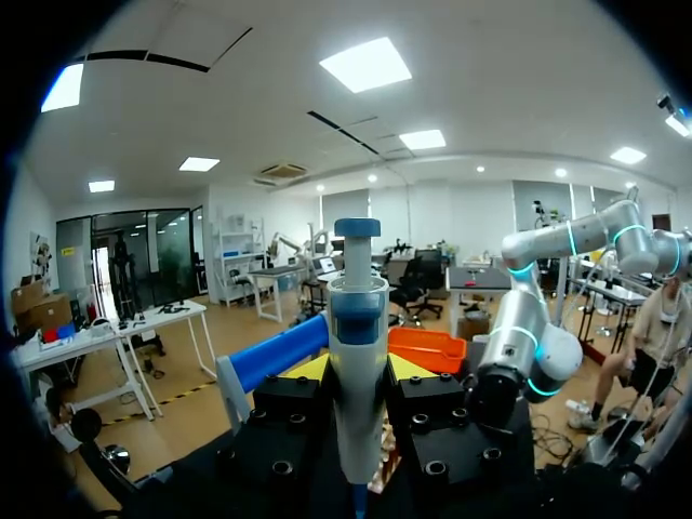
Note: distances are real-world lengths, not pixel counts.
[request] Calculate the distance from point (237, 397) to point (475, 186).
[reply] Close to 562.0 centimetres.
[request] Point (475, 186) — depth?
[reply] Roughly 458.3 centimetres from the viewpoint.
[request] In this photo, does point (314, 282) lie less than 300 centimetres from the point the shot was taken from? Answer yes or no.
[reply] Yes
